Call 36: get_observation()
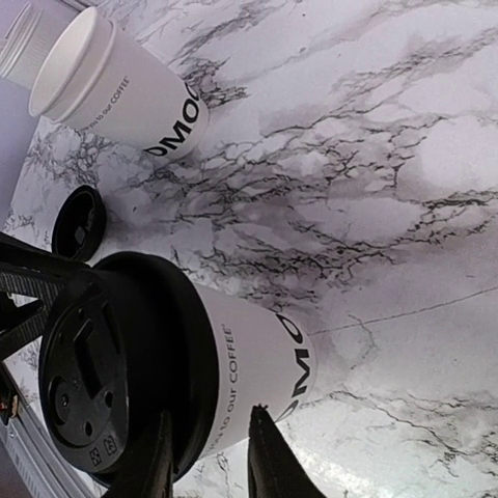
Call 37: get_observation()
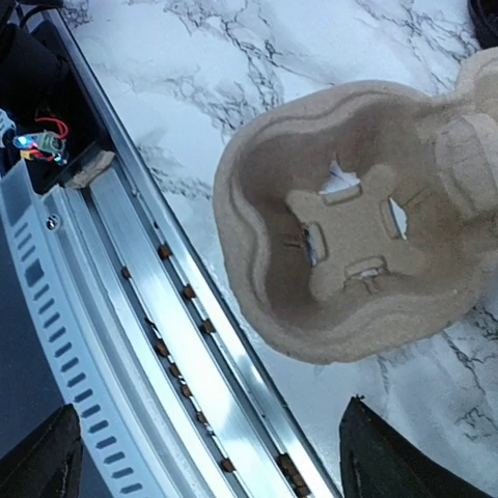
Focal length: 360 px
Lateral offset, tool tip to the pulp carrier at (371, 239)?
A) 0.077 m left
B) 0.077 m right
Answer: B)
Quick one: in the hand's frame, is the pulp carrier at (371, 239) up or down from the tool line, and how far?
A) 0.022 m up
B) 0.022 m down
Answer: A)
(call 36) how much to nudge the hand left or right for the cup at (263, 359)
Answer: 0.019 m right
